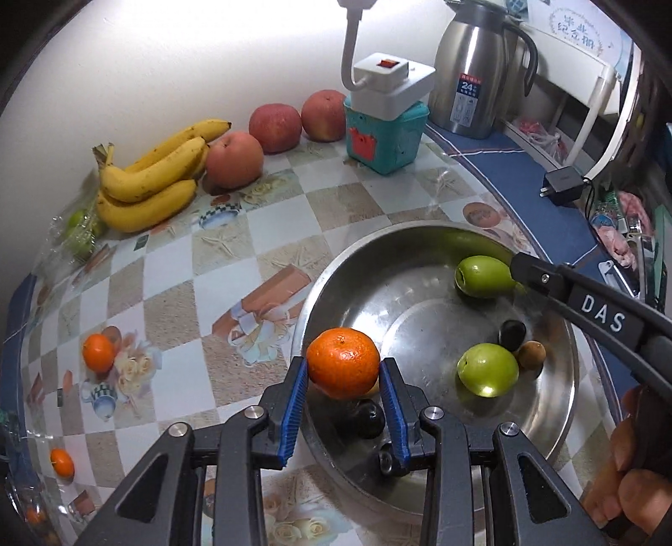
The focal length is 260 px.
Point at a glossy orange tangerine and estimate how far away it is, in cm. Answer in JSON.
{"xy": [343, 363], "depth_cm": 10.9}
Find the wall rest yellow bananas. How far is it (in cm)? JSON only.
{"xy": [147, 185], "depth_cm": 22.1}
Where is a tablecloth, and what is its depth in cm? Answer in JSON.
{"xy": [177, 277], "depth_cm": 21.9}
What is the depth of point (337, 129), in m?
0.297
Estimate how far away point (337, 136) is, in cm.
30.9
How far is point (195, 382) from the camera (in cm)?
17.9
